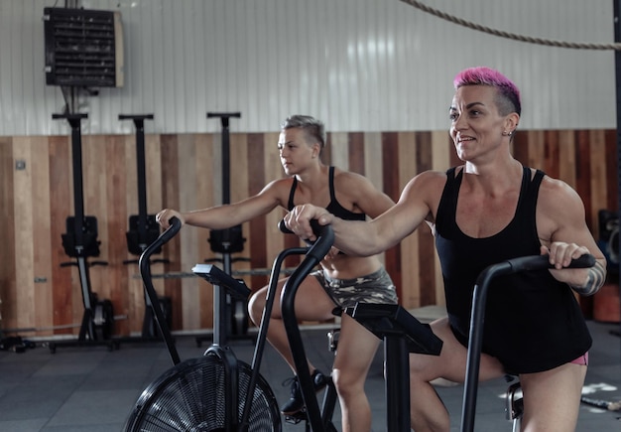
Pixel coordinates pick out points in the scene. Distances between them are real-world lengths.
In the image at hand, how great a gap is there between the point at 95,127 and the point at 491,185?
527 centimetres

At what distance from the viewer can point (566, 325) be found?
2029 millimetres

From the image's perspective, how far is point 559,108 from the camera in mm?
7137

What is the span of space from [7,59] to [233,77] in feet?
7.19

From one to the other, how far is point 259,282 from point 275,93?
6.35ft

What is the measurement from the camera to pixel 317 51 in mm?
6855

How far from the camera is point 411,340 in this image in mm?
1503

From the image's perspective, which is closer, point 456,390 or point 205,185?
point 456,390

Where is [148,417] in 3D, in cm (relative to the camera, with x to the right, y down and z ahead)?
(-49, 61, 201)

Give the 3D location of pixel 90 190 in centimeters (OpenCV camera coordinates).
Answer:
(-217, -25, 655)

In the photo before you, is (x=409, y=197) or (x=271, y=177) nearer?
(x=409, y=197)

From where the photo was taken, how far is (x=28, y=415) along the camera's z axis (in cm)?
402

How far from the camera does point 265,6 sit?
6789 millimetres

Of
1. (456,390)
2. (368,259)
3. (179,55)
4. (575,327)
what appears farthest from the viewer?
(179,55)

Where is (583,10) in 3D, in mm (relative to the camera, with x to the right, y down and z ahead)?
(2970, -2231, 7219)

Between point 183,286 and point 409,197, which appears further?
point 183,286

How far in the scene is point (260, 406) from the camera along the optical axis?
7.77 ft

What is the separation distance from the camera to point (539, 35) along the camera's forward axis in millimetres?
7113

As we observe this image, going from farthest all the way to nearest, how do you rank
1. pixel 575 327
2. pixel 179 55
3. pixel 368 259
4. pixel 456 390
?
pixel 179 55
pixel 456 390
pixel 368 259
pixel 575 327

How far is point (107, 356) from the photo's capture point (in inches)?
228

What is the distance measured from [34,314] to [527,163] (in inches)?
207

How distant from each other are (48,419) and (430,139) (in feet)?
15.1

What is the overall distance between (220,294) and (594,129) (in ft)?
19.9
